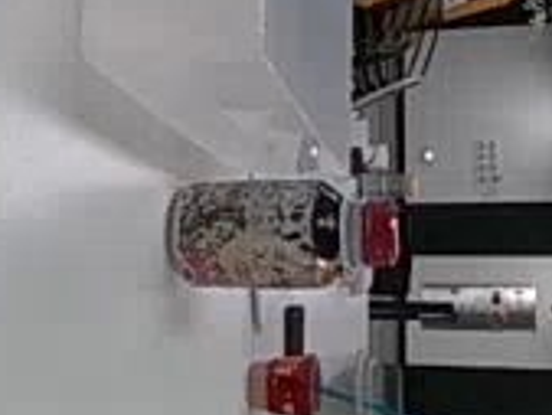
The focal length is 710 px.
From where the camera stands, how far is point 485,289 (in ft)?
31.87

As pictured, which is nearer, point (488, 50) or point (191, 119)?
point (191, 119)

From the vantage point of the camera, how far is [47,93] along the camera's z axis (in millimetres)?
304

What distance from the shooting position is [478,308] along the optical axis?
976.0 cm

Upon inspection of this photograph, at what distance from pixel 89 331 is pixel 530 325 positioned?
9.97 m

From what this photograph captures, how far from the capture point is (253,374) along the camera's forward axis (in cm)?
95.5

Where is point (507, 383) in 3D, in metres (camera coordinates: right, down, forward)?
(3.074, 2.320, 9.582)

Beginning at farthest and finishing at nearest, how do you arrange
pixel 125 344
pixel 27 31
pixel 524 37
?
pixel 524 37
pixel 125 344
pixel 27 31

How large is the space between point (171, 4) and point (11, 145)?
96 mm

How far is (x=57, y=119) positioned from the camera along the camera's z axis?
31.2cm

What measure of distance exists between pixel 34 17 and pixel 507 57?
33.054 ft

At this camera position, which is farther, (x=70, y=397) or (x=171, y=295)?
(x=171, y=295)

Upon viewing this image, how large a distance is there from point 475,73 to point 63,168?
9989 mm

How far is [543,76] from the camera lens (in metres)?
9.46

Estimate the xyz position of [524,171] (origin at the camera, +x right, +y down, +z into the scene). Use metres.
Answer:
(3.355, -0.494, 9.512)

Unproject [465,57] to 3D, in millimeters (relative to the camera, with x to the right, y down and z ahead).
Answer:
(2660, -2116, 9754)

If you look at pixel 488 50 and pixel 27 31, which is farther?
pixel 488 50

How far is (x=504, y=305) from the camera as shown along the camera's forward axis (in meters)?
9.67

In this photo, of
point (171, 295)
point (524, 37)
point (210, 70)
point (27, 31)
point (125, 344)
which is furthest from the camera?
point (524, 37)

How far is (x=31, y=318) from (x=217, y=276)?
15.8cm

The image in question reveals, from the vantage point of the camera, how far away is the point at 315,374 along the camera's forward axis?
0.97 meters

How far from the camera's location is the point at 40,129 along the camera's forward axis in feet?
0.99

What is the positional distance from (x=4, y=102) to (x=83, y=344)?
12.1cm
